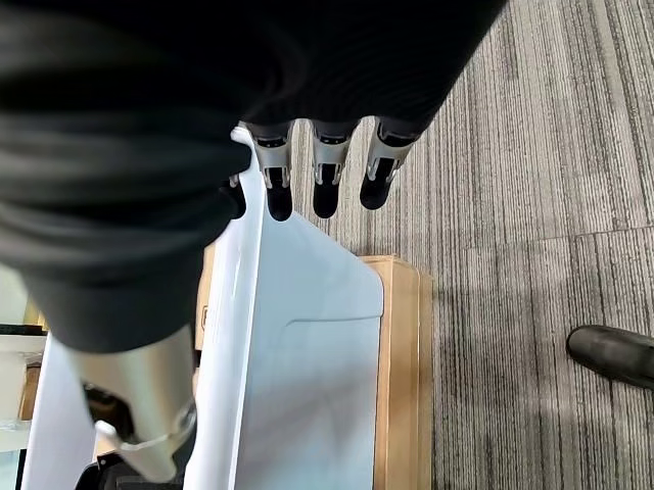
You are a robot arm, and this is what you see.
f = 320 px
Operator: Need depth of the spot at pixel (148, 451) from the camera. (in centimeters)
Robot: 7.8 cm
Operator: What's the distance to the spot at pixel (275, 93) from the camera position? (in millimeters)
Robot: 62 mm
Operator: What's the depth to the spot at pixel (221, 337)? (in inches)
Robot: 6.3 in
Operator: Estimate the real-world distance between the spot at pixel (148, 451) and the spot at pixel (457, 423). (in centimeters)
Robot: 52.5 cm
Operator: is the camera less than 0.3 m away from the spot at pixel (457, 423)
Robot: No
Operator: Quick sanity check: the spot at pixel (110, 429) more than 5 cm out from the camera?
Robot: Yes
